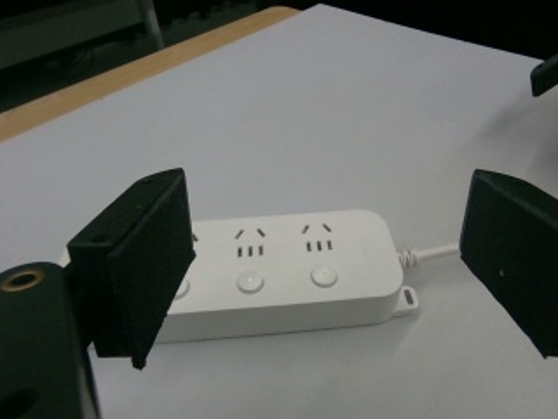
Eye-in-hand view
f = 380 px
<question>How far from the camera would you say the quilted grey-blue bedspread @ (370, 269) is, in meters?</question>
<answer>Quilted grey-blue bedspread not found.</answer>
<question>Roughly how far is the spot at pixel (551, 283) from the spot at pixel (543, 336) in the actual scene, in meters?</question>
<answer>0.012 m.</answer>
<question>Point to the power strip.</question>
<answer>(279, 269)</answer>
<question>What's the depth to the spot at pixel (306, 89), in meters?</question>
<answer>0.438 m.</answer>
